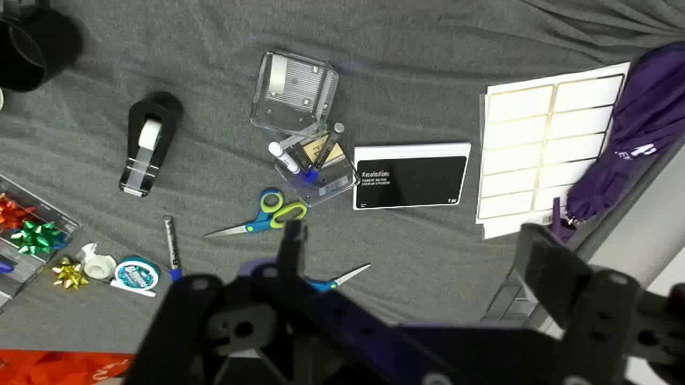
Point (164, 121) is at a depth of 56.1 cm.
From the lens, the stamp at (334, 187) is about 69.3 cm away.
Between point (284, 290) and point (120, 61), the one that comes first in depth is point (284, 290).
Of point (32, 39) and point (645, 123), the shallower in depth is point (32, 39).
